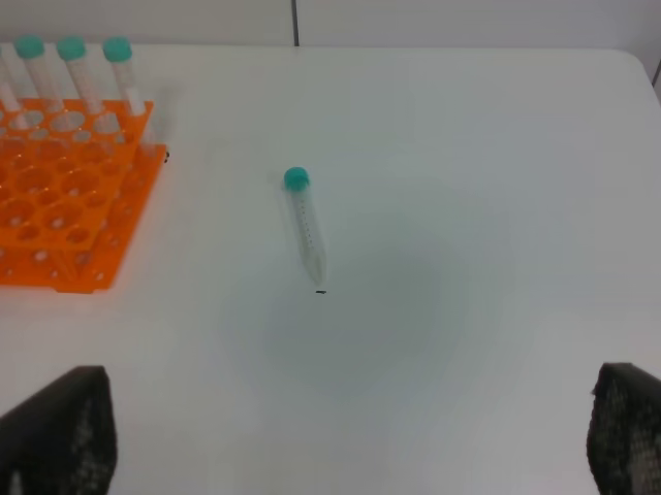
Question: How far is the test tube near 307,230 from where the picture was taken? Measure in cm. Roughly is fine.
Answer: About 51 centimetres.

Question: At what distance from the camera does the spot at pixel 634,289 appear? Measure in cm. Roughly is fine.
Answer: About 47 centimetres.

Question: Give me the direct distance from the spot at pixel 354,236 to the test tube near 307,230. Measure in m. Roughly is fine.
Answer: About 0.04 metres.

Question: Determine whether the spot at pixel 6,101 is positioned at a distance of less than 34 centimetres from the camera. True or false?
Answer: False.

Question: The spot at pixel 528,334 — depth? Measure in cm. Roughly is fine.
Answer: About 45 centimetres.

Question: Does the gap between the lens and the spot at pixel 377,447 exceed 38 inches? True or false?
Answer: False.

